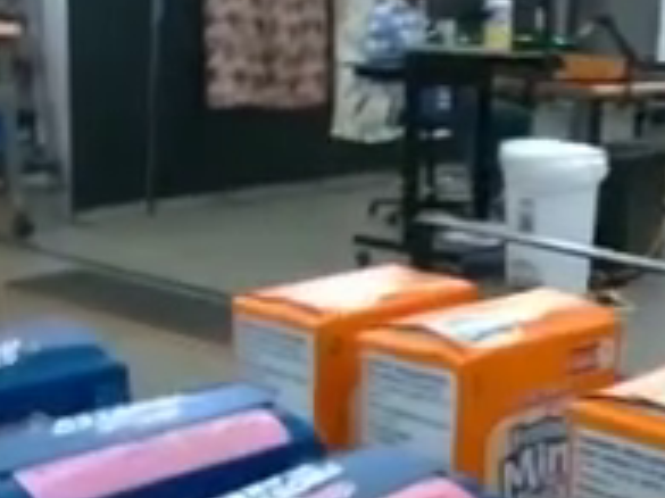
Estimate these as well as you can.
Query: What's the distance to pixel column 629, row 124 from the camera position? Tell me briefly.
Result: Depth: 5.54 m.
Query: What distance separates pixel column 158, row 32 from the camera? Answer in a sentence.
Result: It's roughly 5.73 m from the lens.
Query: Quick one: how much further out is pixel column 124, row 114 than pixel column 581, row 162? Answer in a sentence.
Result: Depth difference is 1.42 m.
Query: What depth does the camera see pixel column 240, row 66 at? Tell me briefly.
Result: 5.98 m from the camera.
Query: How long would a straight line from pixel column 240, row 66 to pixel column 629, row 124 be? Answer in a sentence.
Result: They're about 2.03 m apart.
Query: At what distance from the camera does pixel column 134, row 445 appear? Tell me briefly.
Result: Around 0.23 m.
